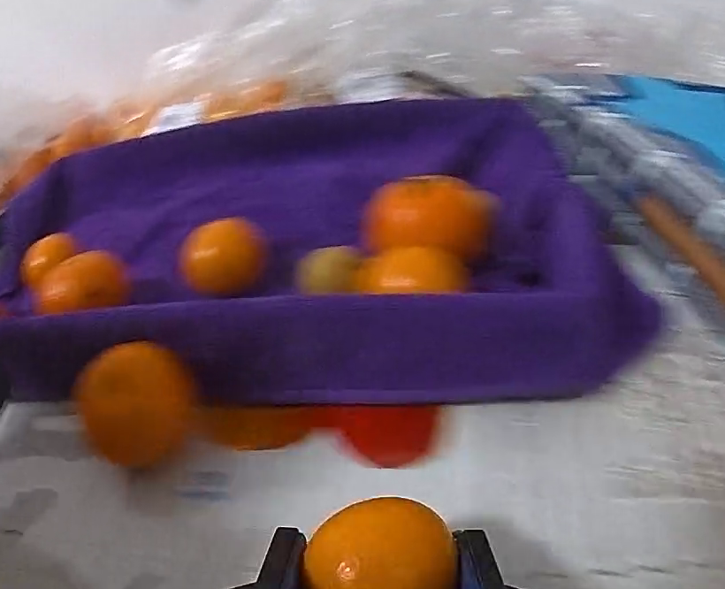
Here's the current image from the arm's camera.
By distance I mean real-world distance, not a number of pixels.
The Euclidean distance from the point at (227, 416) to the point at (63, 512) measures 2.7 in.
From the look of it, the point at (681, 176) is 7.4 in from the camera.
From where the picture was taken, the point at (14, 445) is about 7.1 in away.
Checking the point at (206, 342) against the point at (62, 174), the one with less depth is the point at (206, 342).
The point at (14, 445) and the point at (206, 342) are 3.9 in apart.
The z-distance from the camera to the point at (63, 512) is 6.0 in.
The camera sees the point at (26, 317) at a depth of 7.2 in.
